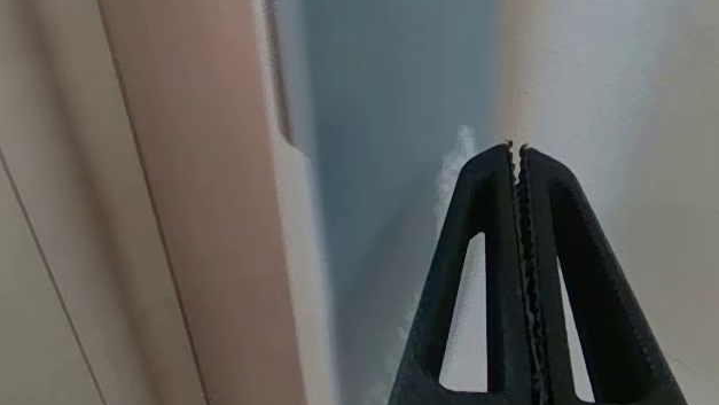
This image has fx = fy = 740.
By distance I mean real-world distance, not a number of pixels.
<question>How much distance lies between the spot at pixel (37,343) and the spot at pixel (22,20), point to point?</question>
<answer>280 mm</answer>
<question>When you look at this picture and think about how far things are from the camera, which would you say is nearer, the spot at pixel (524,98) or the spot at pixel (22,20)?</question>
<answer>The spot at pixel (524,98)</answer>
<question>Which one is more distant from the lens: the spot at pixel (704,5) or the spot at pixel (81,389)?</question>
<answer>The spot at pixel (81,389)</answer>
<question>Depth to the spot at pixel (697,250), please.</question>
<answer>186 mm</answer>
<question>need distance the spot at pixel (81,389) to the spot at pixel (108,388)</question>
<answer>28 mm</answer>
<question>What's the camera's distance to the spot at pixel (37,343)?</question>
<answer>673 mm</answer>
